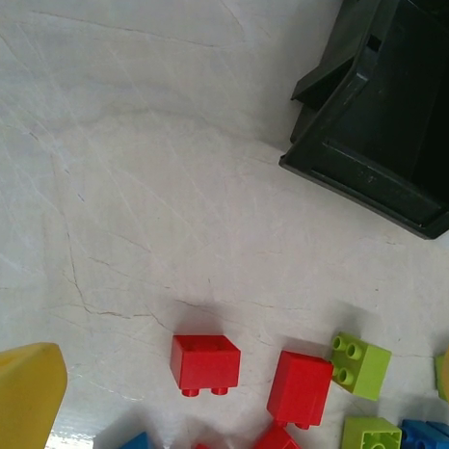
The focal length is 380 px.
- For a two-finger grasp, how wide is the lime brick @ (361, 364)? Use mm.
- approx. 35 mm
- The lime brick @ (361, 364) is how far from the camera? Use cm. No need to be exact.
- approx. 23 cm
